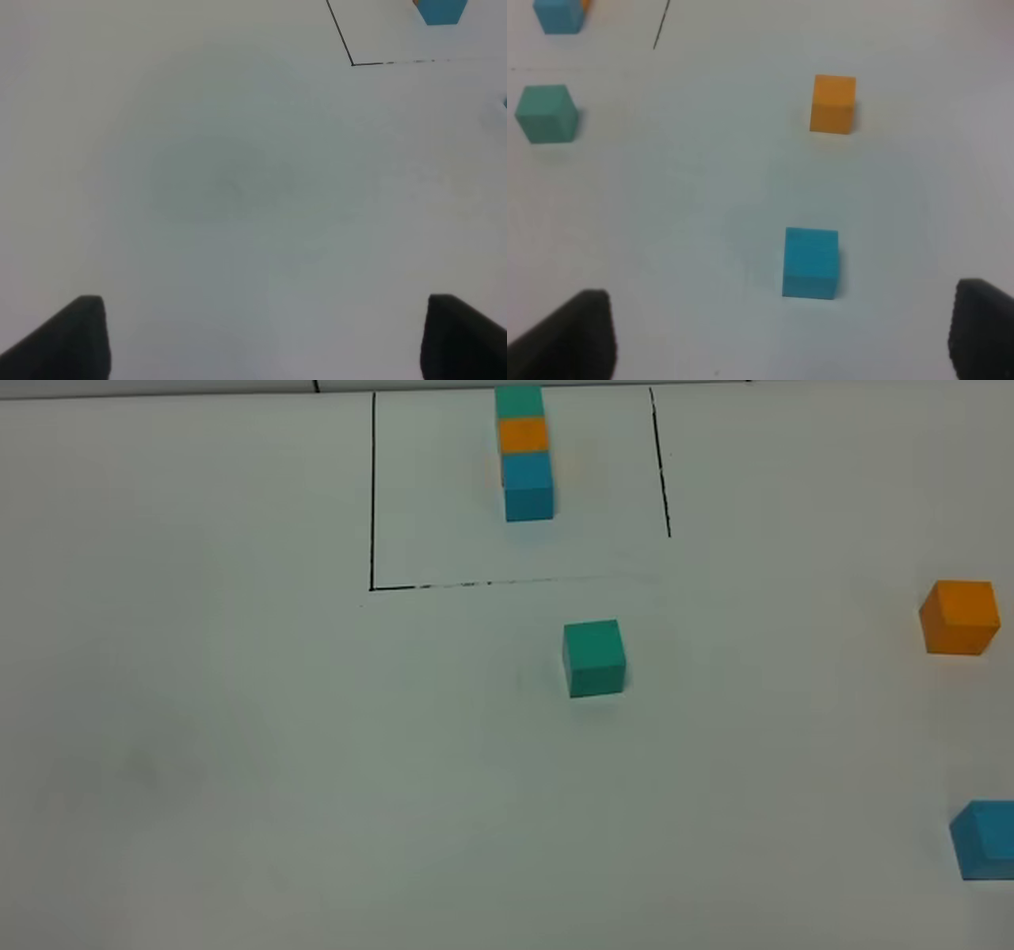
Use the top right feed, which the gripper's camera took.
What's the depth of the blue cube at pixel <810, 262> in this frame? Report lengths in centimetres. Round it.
Around 36 cm.
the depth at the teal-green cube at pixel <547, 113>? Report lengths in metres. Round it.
Close to 0.46 m.
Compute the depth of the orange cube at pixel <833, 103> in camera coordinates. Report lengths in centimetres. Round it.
I'd estimate 46 cm.
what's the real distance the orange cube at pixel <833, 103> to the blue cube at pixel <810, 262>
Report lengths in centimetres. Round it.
Somewhere around 17 cm.
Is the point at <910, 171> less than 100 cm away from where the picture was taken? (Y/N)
Y
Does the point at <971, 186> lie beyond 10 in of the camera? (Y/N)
Y
